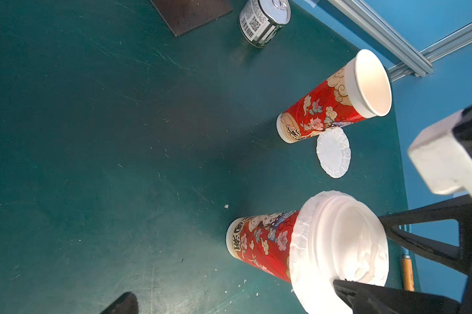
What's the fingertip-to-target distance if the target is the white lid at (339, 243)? Distance from the fingertips to the white lid at (339, 243): 11.2 cm.
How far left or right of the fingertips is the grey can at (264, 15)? To line the gripper up with the grey can at (264, 15), it needs to move 3.4 cm right.
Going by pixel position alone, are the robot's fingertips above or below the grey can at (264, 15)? In the 2D image, the robot's fingertips are below the grey can at (264, 15).
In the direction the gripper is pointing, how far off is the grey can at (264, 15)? Projected onto the approach axis, the distance from the fingertips to the grey can at (264, 15) comes to 37.4 cm.
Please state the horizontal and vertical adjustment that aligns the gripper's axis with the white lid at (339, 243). To center the white lid at (339, 243) on the tool axis, the gripper moves 7.7 cm right and 4.1 cm down.
